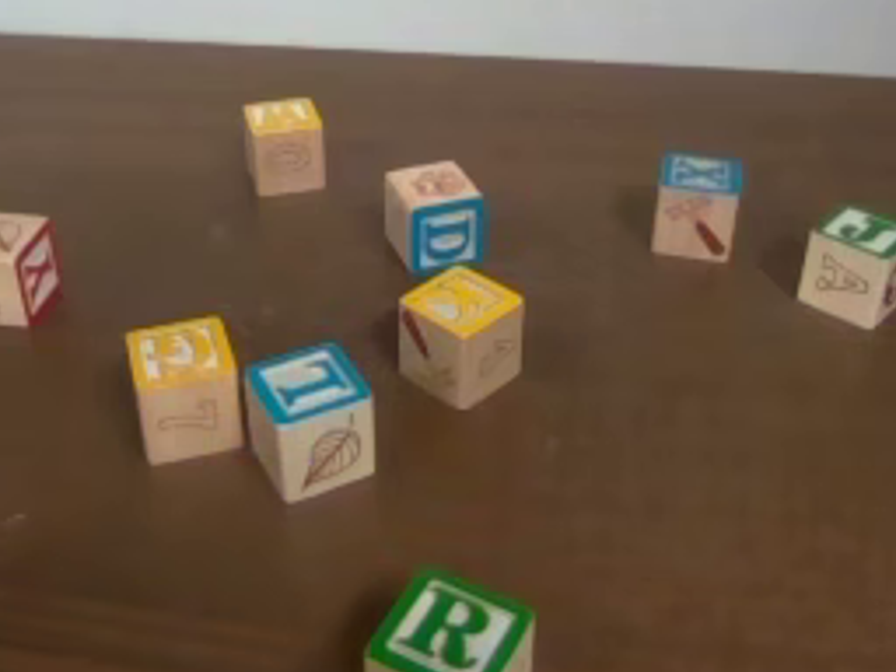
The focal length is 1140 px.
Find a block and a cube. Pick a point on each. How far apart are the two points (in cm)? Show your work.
Block: at (453, 642), depth: about 25.8 cm
Cube: at (306, 386), depth: about 33.6 cm
Offset across the image: about 6.1 cm
Depth offset = 33.6 - 25.8 = 7.8 cm
Straight-line distance = sqrt(offset across the image^2 + depth offset^2) = sqrt(6.1^2 + 7.8^2) = 9.9 cm
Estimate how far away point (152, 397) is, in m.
0.34
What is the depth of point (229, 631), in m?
0.30
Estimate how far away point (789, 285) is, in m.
0.44
